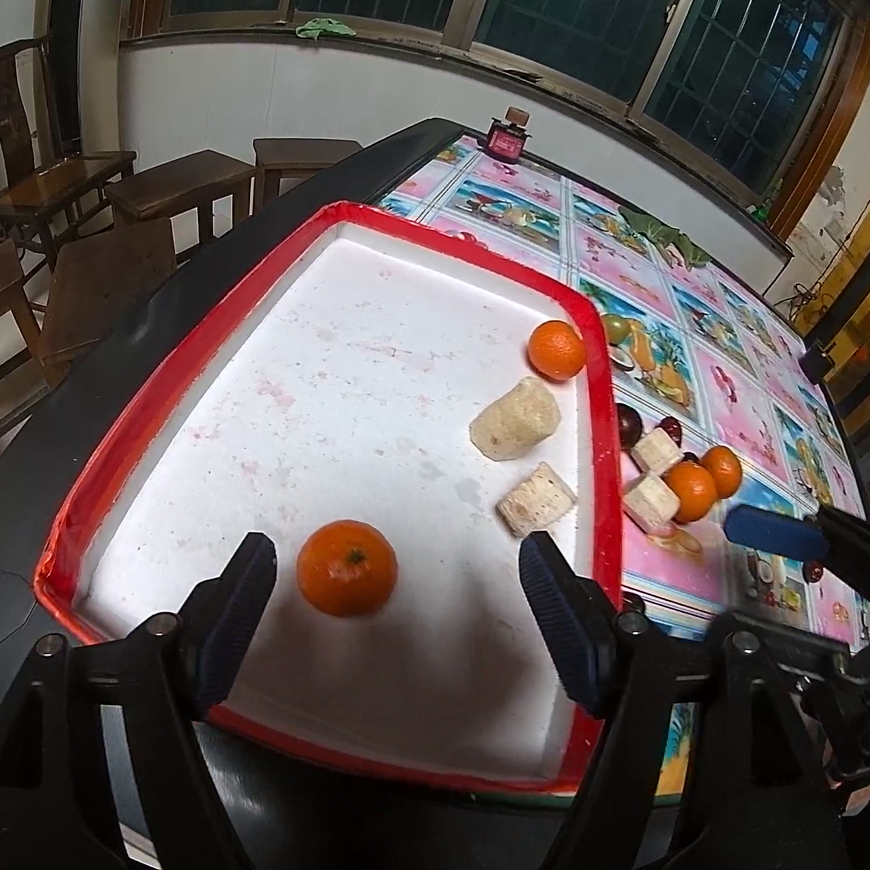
Q1. If the picture were mirrored top-to-bottom, would the orange at (347, 567) then sit nearer the bottom edge than the pale cut chunk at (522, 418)?
1: yes 2: no
A1. 2: no

Q2. Sweeping across the image from its right edge, which of the orange at (347, 567) or the pale cut chunk would the gripper draw level with first?
1: the orange 2: the pale cut chunk
A2. 2: the pale cut chunk

Q3. If you spun the picture half a turn, which of the orange at (347, 567) or the pale cut chunk would sit higher in the frame?
1: the pale cut chunk 2: the orange
A3. 2: the orange

Q4. If the arm swaps the places of the pale cut chunk and the orange at (347, 567), which way does the orange at (347, 567) travel in the image, right or left?
1: left 2: right
A4. 2: right

